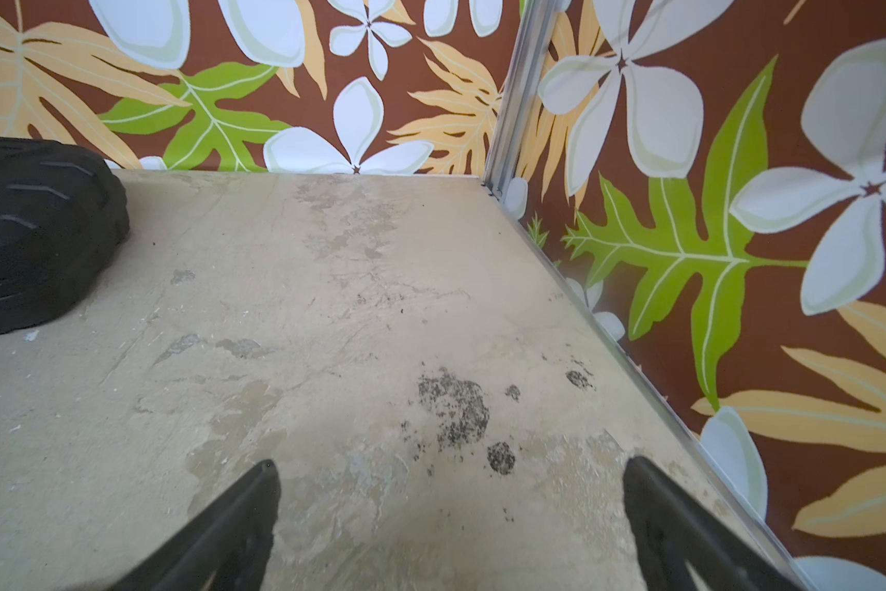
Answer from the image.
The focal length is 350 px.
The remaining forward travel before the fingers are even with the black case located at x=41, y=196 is 158 mm.
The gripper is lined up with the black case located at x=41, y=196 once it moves 266 mm left and 33 mm up.
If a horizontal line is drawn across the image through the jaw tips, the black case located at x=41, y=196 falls above it.
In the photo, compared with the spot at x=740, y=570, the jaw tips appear higher.
